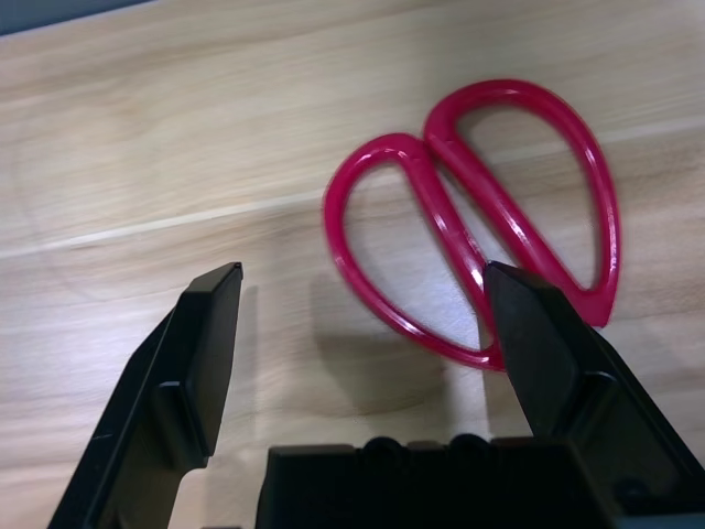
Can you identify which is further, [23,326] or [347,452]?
[23,326]

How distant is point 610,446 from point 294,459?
60 millimetres

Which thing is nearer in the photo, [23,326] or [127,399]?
[127,399]

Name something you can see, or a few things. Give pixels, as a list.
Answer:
- handles [437,211]

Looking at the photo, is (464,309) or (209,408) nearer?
(209,408)

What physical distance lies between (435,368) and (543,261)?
0.047m

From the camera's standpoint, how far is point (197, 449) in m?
0.087

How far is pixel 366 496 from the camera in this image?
2.19 inches

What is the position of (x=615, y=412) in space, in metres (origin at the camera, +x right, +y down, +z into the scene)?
(0.049, 0.027, 0.079)

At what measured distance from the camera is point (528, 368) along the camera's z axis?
103 mm

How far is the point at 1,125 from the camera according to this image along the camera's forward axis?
17.6cm

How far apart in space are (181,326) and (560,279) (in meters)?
0.106

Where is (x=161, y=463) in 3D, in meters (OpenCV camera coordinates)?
(-0.034, 0.036, 0.077)

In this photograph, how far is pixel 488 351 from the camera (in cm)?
13.4

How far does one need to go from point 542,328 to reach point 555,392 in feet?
0.046

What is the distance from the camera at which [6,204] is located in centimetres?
17.0

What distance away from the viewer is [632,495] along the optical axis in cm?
6.4

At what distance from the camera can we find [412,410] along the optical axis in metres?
0.135
